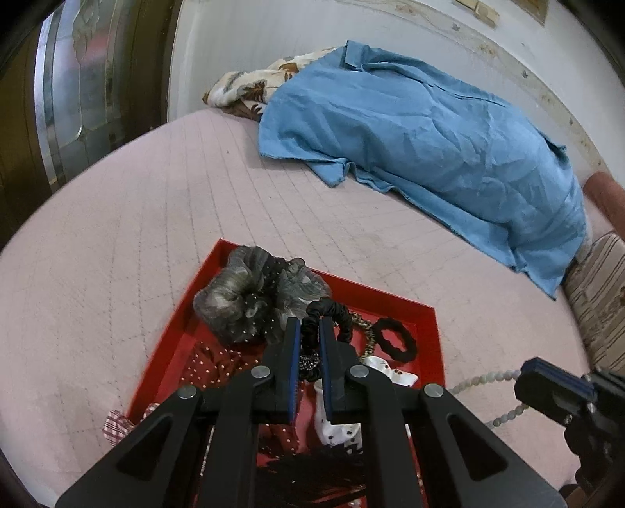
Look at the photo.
From the look of it, the surface at (310,247) is 30 cm from the camera.
From the look of it, the surface at (227,158) is 40 cm from the camera.
From the look of it, the surface at (434,306) is 29 cm from the camera.
From the look of it, the surface at (447,373) is 22 cm from the camera.
From the look of it, the surface at (253,219) is 30 cm from the camera.
